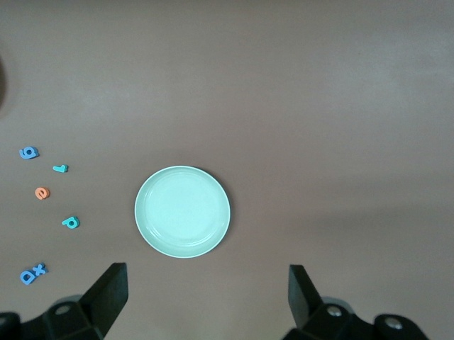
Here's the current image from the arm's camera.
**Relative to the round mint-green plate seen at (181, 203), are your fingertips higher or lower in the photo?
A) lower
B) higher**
A) lower

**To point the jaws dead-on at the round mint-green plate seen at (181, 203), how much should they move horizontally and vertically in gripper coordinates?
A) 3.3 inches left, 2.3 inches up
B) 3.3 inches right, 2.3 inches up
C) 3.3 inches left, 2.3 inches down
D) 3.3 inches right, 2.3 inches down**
C) 3.3 inches left, 2.3 inches down

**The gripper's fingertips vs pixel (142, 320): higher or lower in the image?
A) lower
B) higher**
B) higher

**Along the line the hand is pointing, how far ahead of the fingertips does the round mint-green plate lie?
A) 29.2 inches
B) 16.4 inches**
B) 16.4 inches

